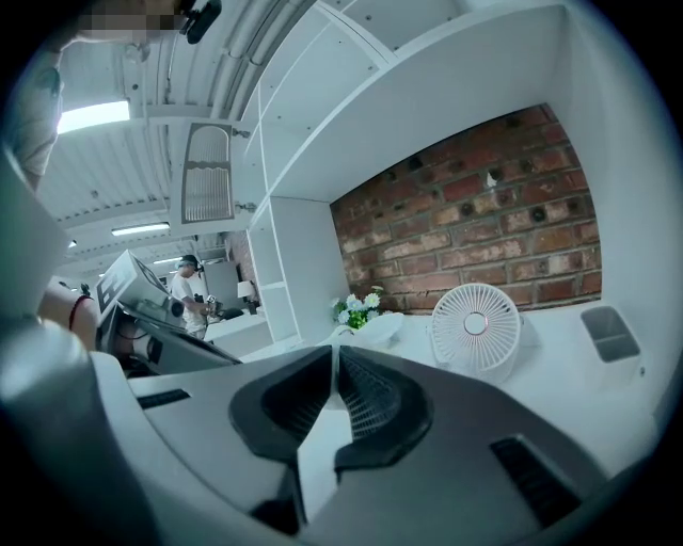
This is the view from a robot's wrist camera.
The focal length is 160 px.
dist the surface at 418,183 to the surface at 404,340	466mm
the surface at 227,243 depth beyond the surface at 331,299	2442mm
distance the surface at 331,299 to the surface at 377,220	310mm
measured depth of the surface at 377,220	536mm
farther item, the surface at 418,183 vs the surface at 233,223	the surface at 233,223
